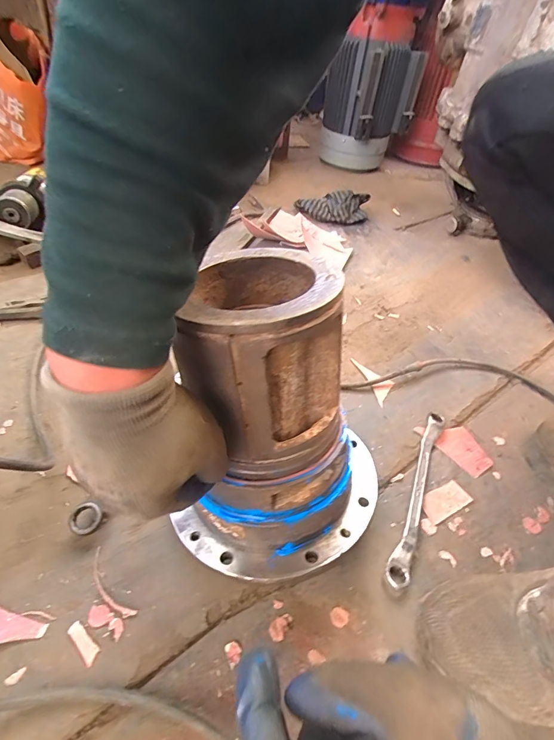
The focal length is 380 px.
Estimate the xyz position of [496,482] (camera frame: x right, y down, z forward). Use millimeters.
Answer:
(298, 153, 515)

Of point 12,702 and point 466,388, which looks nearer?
point 12,702

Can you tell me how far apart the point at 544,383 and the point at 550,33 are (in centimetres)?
65.4

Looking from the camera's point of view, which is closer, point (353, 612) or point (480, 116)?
point (353, 612)

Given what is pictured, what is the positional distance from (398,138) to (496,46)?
0.628m

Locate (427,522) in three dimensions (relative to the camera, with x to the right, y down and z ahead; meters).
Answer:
(0.185, 0.188, 0.467)

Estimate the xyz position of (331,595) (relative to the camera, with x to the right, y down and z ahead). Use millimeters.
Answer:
(58, 241, 405)

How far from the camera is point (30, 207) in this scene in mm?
802

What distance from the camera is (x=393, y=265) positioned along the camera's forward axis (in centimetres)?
90.3

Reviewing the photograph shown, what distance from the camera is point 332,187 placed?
4.308 feet

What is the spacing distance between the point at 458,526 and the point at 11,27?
1.720m

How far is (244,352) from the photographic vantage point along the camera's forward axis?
0.268 meters

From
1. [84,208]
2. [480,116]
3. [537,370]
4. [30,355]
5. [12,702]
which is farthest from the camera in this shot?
[537,370]

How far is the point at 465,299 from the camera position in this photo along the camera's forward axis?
0.818 meters

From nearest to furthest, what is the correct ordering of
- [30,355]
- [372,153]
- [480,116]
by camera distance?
1. [480,116]
2. [30,355]
3. [372,153]

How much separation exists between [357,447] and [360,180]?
1162 mm

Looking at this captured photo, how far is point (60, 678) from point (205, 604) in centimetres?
13.6

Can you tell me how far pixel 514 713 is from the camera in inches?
12.58

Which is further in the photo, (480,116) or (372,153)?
(372,153)

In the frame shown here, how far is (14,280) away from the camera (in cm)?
77.6

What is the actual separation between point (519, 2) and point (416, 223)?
469mm

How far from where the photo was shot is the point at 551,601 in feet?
1.114

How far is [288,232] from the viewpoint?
0.966 metres
